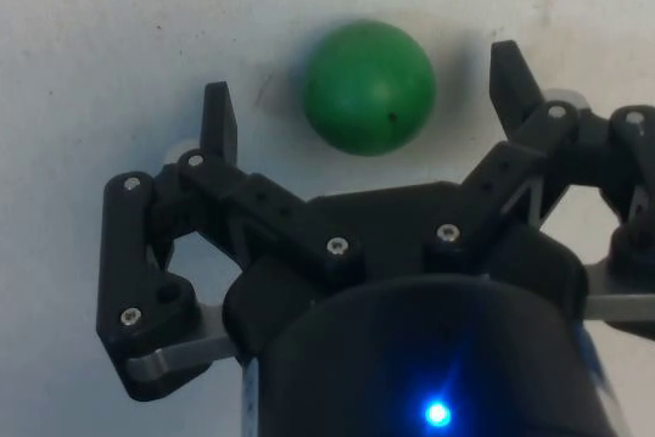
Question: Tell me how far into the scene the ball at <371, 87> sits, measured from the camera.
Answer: That's 21.8 cm.

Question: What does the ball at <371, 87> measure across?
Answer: Something like 4.1 cm.

